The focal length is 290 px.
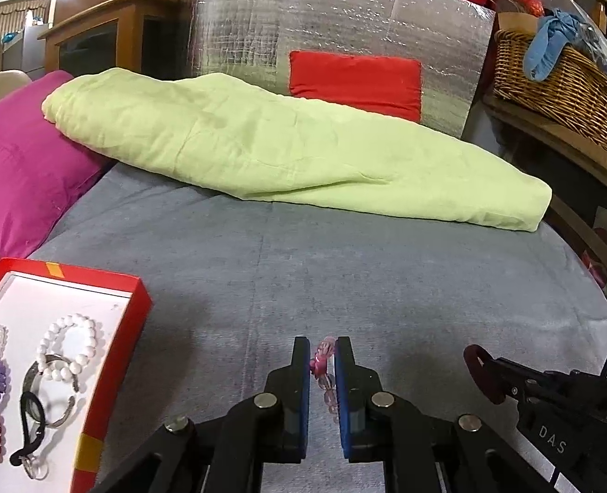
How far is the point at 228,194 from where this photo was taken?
0.379 m

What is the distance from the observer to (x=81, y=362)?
0.155 metres

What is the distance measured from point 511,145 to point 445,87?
36.1 centimetres

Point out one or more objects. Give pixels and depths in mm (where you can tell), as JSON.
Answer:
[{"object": "pink bead bracelet", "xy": [324, 374]}, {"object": "black hair tie", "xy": [30, 423]}, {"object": "grey blanket", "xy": [318, 256], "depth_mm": 300}, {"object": "white bead bracelet", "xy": [68, 348]}, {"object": "metal bangle", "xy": [51, 395]}, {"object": "maroon hair tie", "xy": [476, 372]}]

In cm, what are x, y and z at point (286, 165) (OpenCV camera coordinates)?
(-2.3, -10.6, 36.2)

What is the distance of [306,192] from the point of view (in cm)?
38.1

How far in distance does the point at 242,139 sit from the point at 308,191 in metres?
0.115

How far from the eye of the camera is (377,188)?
0.385 m

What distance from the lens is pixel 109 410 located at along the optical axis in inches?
5.49

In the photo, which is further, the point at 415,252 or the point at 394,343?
the point at 415,252

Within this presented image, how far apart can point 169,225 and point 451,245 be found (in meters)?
0.360

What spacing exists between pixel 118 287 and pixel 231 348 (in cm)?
11.2

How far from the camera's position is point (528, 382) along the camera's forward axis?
0.376 ft

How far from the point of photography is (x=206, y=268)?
271 mm

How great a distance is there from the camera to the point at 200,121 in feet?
1.111

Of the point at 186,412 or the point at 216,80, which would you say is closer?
the point at 186,412

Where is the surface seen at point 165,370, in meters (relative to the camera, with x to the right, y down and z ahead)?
(-0.106, 0.091, 0.182)
